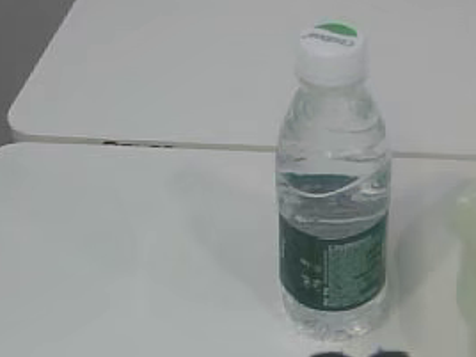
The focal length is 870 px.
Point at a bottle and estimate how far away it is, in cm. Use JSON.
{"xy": [334, 206], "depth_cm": 41.5}
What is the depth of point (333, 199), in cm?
41.3
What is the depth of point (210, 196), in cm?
57.1
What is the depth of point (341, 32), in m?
0.383
